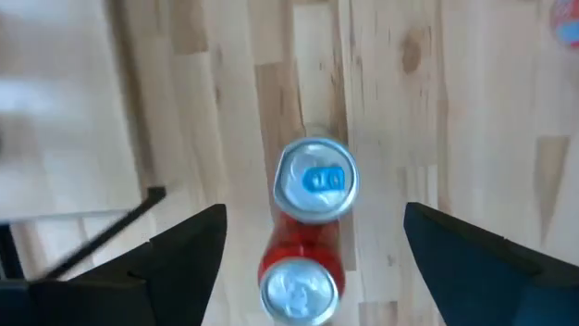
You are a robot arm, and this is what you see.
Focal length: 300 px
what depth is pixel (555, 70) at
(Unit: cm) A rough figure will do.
27 cm.
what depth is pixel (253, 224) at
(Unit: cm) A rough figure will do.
33 cm.
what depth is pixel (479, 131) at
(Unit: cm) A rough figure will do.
29 cm.
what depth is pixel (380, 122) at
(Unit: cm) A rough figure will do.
30 cm.
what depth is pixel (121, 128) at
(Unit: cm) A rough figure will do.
28 cm.
